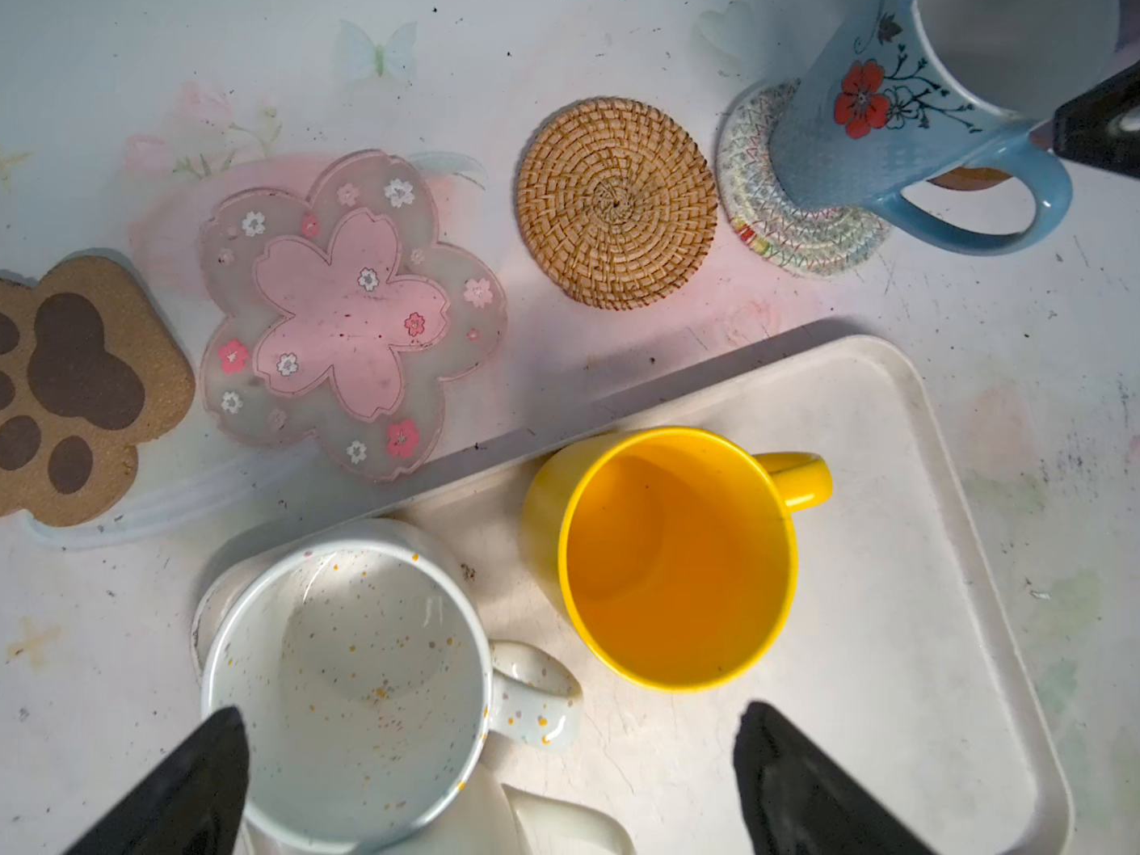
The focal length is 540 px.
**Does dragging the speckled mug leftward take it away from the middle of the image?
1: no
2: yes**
2

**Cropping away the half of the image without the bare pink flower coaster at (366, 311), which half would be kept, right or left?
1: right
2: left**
2

